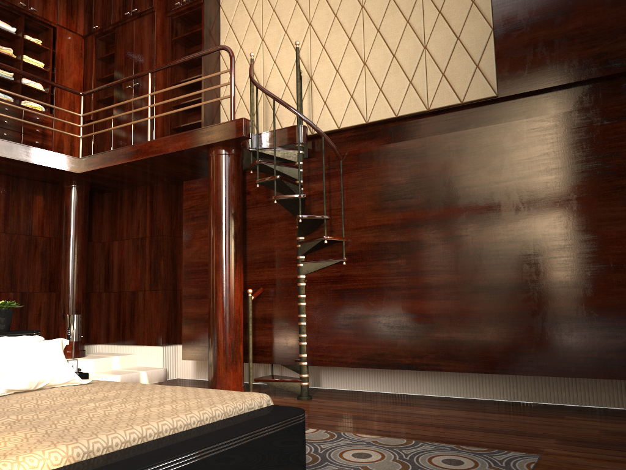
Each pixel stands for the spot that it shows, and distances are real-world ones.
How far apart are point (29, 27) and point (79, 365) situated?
4050 millimetres

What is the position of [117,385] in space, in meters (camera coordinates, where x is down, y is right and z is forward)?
(0.81, -1.05, 2.91)

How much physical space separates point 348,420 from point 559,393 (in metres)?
1.66

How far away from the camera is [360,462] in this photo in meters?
2.71

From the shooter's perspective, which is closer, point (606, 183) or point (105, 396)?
point (105, 396)

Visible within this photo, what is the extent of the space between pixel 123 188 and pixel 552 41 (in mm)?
4763

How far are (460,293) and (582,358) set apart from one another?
90 centimetres

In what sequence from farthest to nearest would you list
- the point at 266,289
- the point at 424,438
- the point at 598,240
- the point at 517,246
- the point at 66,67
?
1. the point at 66,67
2. the point at 266,289
3. the point at 517,246
4. the point at 598,240
5. the point at 424,438

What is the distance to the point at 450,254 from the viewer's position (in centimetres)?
404

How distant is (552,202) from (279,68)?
128 inches

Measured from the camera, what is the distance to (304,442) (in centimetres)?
235

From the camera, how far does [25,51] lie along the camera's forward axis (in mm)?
6468

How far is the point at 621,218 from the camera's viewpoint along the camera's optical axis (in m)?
3.49

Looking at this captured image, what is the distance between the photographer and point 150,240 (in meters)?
6.16

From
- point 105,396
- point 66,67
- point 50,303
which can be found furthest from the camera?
point 66,67

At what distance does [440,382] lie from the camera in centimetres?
457

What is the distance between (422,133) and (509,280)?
5.69 ft

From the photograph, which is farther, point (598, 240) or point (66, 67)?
point (66, 67)

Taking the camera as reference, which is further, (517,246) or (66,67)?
(66,67)

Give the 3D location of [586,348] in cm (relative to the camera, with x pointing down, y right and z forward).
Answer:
(74, 177, 352)

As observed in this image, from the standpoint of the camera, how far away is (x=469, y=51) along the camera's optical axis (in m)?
4.69

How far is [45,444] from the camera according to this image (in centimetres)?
170

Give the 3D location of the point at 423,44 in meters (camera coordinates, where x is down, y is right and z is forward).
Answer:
(-1.73, 1.01, 4.92)
